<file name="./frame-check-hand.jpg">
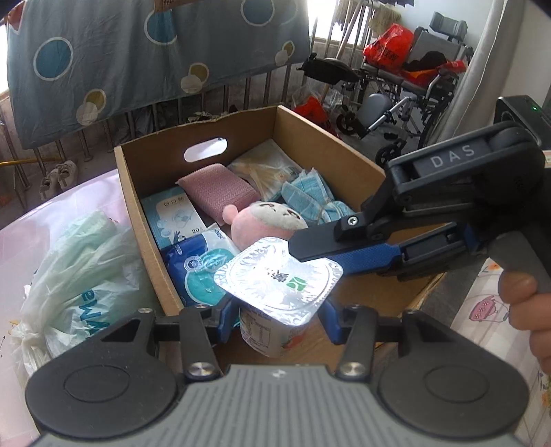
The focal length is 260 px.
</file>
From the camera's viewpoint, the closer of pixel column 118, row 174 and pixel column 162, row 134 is pixel column 162, row 134.
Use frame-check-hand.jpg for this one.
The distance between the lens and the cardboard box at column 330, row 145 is 0.350 meters.
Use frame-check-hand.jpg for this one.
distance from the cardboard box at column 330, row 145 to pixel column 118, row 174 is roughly 0.389 meters
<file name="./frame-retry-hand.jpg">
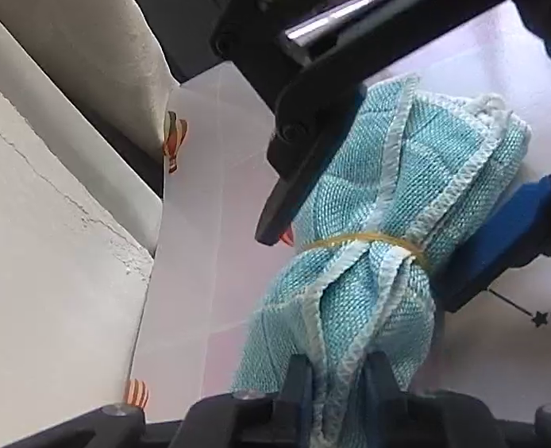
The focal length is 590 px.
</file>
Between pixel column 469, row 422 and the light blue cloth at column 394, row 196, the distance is 0.096 meters.
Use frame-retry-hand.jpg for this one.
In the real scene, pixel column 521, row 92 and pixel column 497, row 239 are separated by 0.114 meters, point to point.
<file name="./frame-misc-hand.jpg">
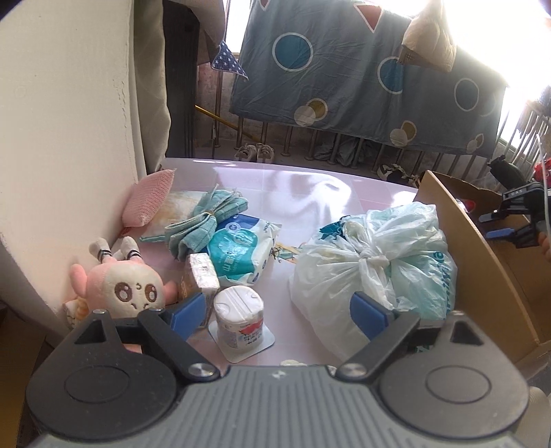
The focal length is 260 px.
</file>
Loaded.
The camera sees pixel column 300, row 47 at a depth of 1.069 meters.
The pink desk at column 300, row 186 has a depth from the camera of 0.517 meters.
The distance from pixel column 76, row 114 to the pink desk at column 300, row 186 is 0.421 meters.
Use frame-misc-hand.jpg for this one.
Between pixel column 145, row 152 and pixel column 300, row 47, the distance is 1.083 meters.
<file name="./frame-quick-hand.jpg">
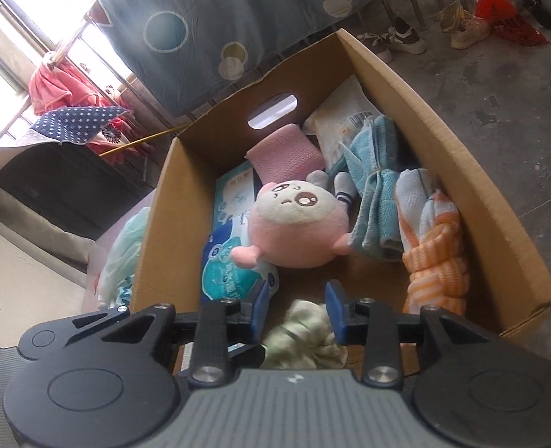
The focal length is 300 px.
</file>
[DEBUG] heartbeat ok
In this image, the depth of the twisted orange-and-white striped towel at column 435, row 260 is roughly 0.153 meters.
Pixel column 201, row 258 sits 0.346 meters from the camera.
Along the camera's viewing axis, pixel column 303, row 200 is 0.253 meters out.
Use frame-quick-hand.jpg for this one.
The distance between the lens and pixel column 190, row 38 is 1.133 meters.
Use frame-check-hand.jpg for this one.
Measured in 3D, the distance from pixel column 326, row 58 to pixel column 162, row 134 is 1.045 meters.
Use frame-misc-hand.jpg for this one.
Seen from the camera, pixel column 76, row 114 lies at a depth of 0.202 meters.
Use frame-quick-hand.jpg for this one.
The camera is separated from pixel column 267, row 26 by 1.114 meters.
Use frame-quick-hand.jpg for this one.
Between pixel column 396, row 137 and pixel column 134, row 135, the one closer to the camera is pixel column 396, row 137.
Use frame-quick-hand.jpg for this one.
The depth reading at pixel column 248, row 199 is 0.383 meters.
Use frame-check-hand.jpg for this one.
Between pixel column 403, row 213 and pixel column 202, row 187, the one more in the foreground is pixel column 403, row 213.
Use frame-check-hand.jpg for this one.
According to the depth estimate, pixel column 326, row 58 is 1.005 meters from the camera.
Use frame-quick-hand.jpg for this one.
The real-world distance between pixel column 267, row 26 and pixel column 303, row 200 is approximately 1.219 meters.
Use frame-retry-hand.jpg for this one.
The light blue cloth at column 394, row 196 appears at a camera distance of 0.175 meters.
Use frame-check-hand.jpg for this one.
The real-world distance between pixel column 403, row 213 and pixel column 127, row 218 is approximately 0.389 meters.
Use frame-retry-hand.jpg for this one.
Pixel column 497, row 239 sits 0.168 meters from the camera.
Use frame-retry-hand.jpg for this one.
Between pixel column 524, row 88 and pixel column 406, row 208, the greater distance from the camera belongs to pixel column 524, row 88.
